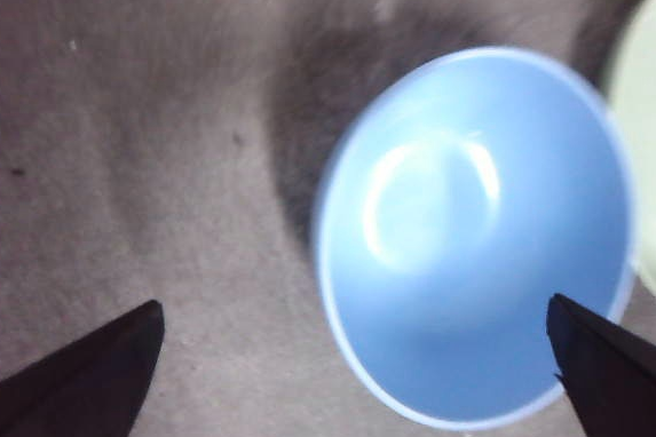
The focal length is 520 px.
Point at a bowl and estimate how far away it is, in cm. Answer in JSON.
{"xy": [475, 197], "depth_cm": 23.9}
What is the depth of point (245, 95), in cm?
20.4
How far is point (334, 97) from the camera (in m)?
0.218
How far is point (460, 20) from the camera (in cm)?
23.8
